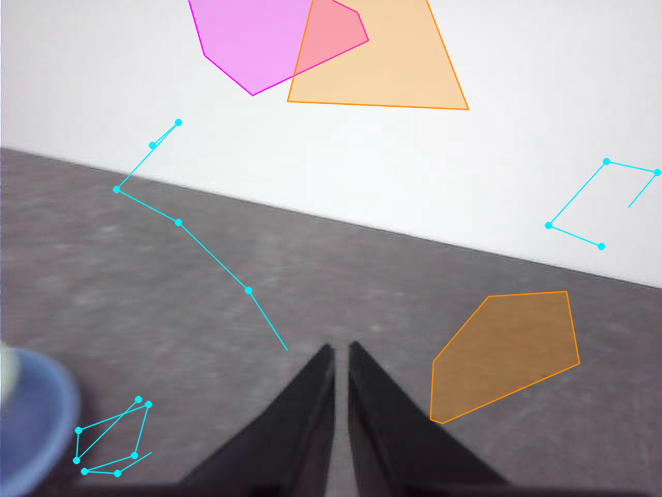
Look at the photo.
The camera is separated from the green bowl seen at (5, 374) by 334 mm.
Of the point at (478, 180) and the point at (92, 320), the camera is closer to the point at (92, 320).
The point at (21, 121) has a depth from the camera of 863 mm.
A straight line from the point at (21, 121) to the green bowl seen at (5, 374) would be 711 mm long.
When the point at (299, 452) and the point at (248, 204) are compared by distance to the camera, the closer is the point at (299, 452).
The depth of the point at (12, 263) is 561 mm.
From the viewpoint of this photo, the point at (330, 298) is 583 mm away.
